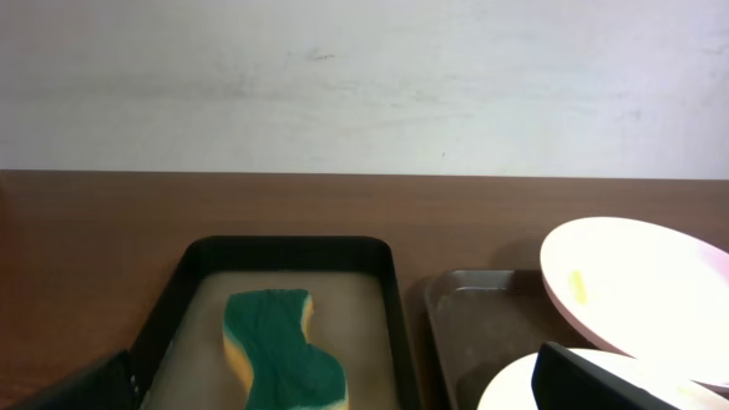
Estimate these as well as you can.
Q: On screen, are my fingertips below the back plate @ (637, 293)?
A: yes
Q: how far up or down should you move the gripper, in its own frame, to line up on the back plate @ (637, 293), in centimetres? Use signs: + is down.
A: 15.0
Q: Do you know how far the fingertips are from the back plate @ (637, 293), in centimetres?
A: 40.0
